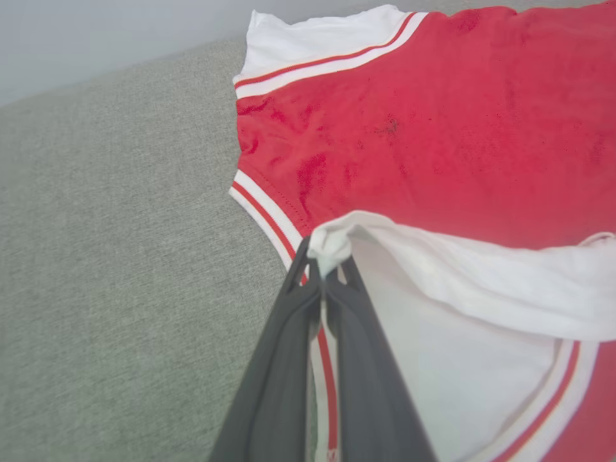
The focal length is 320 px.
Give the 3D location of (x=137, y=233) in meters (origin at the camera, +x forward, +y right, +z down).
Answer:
(0.188, -0.097, 0.001)

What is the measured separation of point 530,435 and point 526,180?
12.9cm

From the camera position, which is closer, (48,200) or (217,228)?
(217,228)

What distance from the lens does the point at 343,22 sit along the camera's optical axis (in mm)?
273

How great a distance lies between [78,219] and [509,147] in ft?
0.87

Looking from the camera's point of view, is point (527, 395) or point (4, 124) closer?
point (527, 395)

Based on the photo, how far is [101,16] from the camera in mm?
398

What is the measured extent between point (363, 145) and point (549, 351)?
0.14m

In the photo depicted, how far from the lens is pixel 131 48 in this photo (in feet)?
1.44

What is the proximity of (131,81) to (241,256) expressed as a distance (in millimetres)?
209

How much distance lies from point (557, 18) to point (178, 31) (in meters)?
0.45

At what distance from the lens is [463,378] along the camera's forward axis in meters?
0.13

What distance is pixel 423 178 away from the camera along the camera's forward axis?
0.18 m

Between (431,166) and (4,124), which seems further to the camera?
(4,124)

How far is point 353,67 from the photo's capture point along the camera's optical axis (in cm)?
22.6

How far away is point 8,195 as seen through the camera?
0.22 metres

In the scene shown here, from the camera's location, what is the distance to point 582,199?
0.531 feet

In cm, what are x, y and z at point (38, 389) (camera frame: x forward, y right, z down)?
(15.4, -12.6, 7.4)

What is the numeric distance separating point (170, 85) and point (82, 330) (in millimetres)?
193

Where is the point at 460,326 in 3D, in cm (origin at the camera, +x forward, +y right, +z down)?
(13.3, 6.6, 4.2)

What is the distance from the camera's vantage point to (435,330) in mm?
135

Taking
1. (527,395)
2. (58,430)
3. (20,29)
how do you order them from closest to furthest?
(527,395), (58,430), (20,29)

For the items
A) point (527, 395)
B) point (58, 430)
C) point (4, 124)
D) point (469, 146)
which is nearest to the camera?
point (527, 395)
